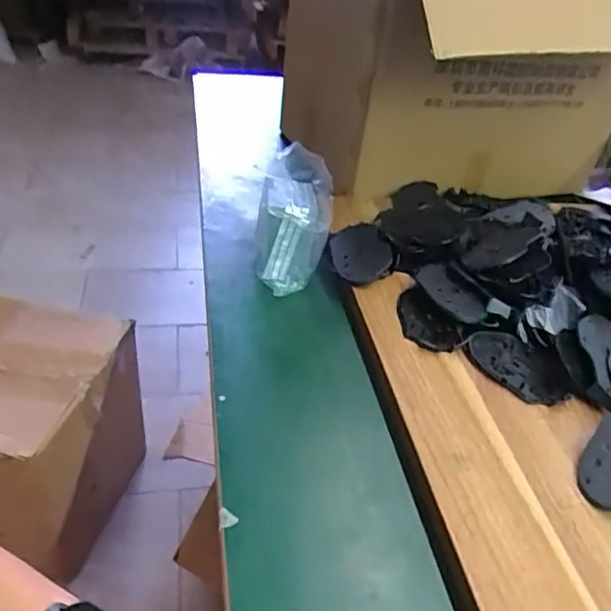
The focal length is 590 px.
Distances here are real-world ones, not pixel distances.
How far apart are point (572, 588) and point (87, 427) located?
2.881 feet

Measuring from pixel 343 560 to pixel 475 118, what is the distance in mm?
667

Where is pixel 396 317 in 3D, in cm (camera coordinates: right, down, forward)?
(10.3, 1.4, 65.9)

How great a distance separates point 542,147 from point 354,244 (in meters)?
0.47

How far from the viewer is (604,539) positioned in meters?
0.50

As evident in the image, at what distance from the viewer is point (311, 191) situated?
0.76m

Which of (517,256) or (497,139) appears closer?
(517,256)

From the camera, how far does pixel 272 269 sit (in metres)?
0.76

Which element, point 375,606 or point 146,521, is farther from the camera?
point 146,521

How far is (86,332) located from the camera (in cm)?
114.7

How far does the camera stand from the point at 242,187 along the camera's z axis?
0.93m

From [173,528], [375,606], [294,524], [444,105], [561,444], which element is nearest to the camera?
[375,606]

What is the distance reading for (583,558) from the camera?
48.3 centimetres

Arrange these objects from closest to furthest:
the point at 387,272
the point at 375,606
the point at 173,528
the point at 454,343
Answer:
the point at 375,606 → the point at 454,343 → the point at 387,272 → the point at 173,528

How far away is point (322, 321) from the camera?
709 millimetres

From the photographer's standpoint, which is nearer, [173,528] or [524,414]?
[524,414]

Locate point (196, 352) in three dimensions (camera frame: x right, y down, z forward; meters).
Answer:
(-0.317, 0.136, 1.707)

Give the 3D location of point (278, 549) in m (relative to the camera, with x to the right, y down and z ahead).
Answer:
(-0.022, 0.200, 0.482)

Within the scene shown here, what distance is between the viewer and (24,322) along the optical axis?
116.7 centimetres

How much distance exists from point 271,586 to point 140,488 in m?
0.97

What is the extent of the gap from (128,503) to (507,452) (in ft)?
3.38

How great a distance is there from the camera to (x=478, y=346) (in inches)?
25.43

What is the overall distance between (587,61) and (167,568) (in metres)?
1.26
